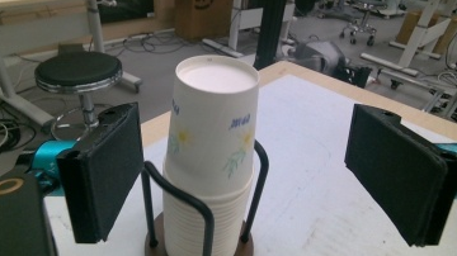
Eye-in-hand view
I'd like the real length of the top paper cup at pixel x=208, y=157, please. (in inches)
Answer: 3.8
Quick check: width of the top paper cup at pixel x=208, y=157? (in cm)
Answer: 5.4
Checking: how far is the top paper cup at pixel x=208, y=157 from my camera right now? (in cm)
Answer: 17.3
